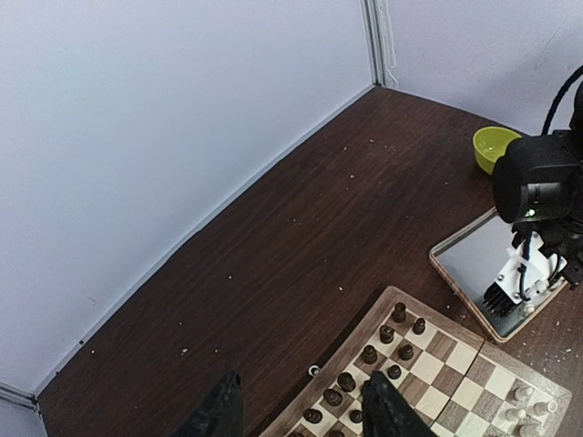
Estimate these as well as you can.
The z-distance from the camera to point (104, 137) is 39.0 cm.
Checking point (271, 106) against point (155, 68), the farther from the camera turns out to be point (271, 106).
Of the two, point (359, 316) and point (229, 198), the farther is point (229, 198).
